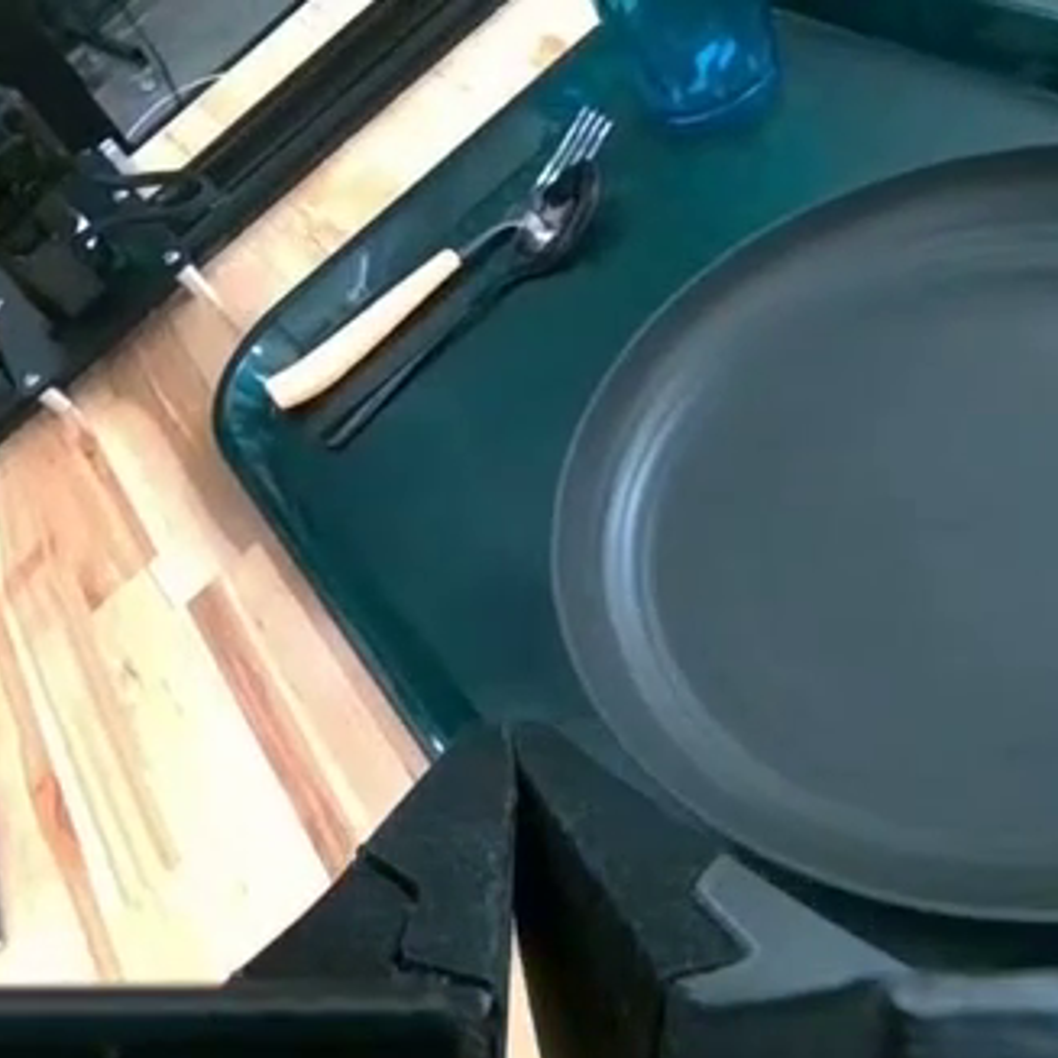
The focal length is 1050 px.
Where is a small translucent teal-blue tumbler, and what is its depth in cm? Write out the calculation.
Position in the image: (690, 69)
Opposite edges: (635, 63), (778, 63)
Size in the image = 778 - 635 = 143 px
Actual size ≈ 6.4 cm
Distance = focal length × actual size / size in the image = 1050 × 6.4 / 143 = 47.0 cm
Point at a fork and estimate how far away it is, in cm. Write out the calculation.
Position in the image: (321, 367)
Opposite edges: (280, 403), (610, 121)
Size in the image = √((610 - 280)² + (403 - 121)²) = 434 px
Actual size ≈ 20.6 cm
Distance = focal length × actual size / size in the image = 1050 × 20.6 / 434 = 49.8 cm
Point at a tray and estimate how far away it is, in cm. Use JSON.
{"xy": [409, 516], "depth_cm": 44.4}
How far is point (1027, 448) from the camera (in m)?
0.321
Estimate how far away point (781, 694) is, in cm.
31.9
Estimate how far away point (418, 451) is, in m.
0.461
